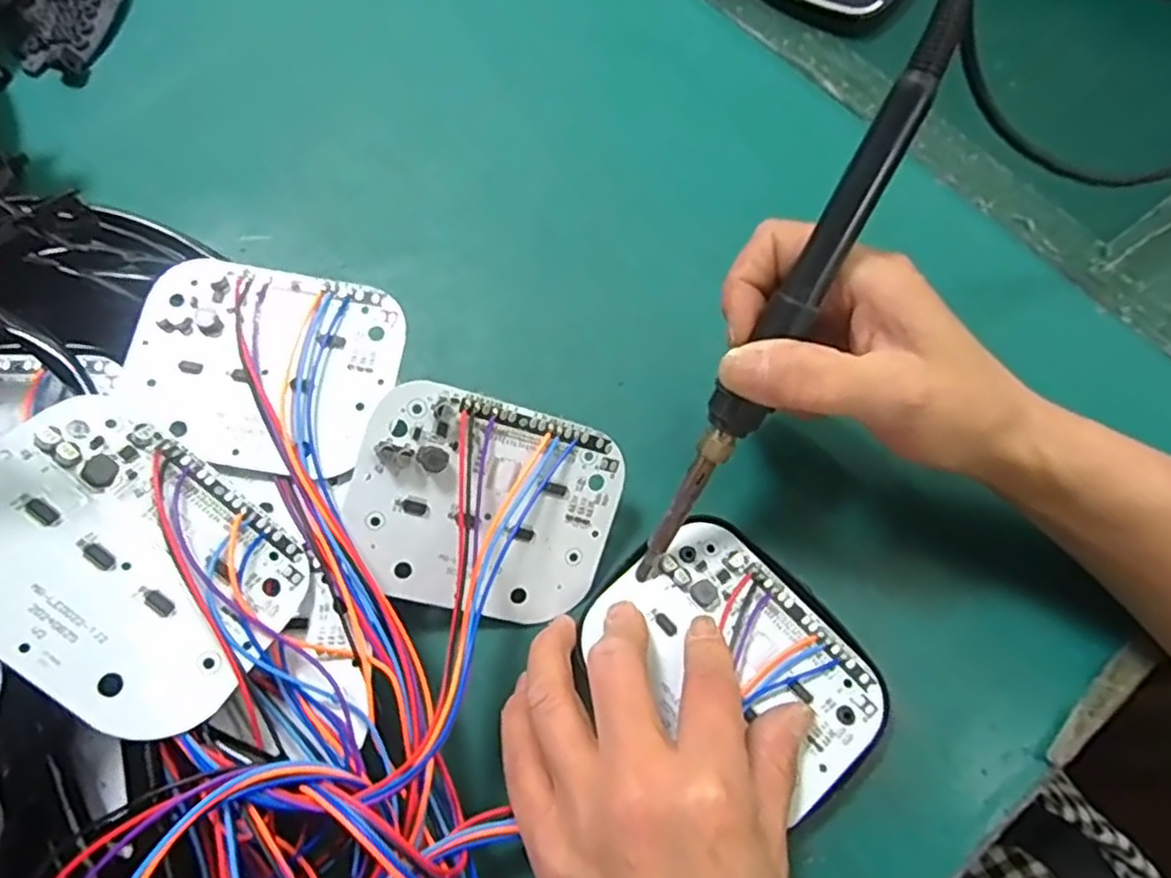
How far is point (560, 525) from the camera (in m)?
0.260
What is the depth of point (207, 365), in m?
0.263
